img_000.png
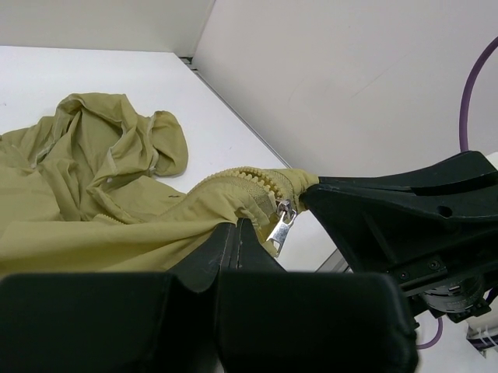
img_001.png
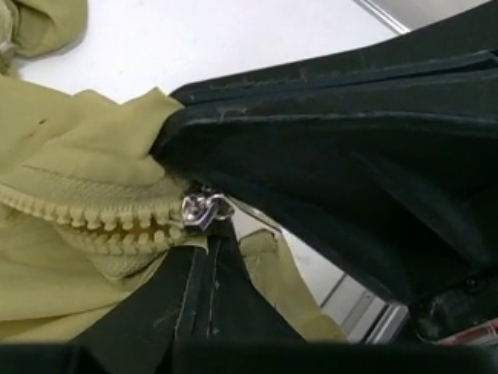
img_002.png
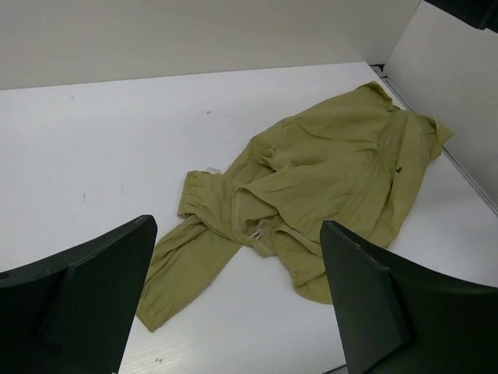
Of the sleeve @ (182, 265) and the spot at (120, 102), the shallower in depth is the sleeve @ (182, 265).
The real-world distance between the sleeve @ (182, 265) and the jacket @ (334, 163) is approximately 35.2 cm.
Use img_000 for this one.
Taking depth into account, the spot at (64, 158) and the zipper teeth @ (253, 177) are 39.0 cm apart.
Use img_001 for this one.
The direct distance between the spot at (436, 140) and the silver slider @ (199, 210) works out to 5.3 cm.
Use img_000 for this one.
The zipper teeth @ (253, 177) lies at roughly 16.0 cm from the camera.
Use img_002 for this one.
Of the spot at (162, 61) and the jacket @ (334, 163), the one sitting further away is the spot at (162, 61).
